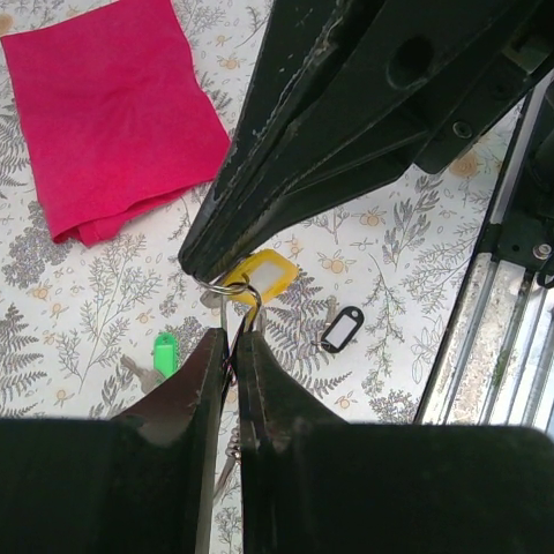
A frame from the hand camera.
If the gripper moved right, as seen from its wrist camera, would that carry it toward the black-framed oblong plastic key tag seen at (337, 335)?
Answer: yes
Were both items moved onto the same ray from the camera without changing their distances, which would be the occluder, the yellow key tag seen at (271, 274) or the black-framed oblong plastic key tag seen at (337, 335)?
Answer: the yellow key tag
